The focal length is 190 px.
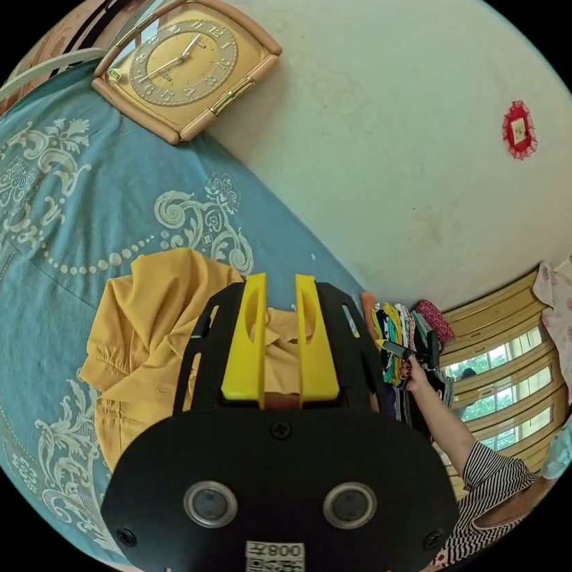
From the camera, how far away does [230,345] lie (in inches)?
3.01

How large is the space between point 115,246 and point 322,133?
60.5 cm

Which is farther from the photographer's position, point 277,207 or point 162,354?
point 277,207

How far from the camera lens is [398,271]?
0.996 metres

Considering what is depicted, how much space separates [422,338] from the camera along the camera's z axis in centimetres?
108.1

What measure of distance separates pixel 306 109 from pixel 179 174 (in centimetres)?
40.1

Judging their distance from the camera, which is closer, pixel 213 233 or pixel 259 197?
pixel 213 233

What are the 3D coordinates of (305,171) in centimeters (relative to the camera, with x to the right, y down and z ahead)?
(6.7, -38.4, 58.8)

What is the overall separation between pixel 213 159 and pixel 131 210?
30.8 centimetres

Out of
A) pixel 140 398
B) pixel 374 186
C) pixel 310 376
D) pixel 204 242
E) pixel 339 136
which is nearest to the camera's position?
pixel 310 376

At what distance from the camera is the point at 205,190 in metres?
0.403

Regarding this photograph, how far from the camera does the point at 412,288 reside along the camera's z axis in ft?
3.714

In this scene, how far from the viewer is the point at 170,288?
0.237 metres

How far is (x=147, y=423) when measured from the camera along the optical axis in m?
0.164

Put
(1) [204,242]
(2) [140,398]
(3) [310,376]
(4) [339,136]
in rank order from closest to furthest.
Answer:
(3) [310,376], (2) [140,398], (1) [204,242], (4) [339,136]

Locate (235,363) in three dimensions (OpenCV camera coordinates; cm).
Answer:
(-1.9, 3.0, 7.0)

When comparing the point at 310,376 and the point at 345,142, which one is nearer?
the point at 310,376

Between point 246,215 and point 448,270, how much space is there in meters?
1.243

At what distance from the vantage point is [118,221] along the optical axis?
0.229m

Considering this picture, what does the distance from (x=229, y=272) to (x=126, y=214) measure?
0.216 metres

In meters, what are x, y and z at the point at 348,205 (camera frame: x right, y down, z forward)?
(0.241, -0.308, 0.687)

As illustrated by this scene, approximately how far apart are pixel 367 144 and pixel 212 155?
1.561 ft

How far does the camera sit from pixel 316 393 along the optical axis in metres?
0.063
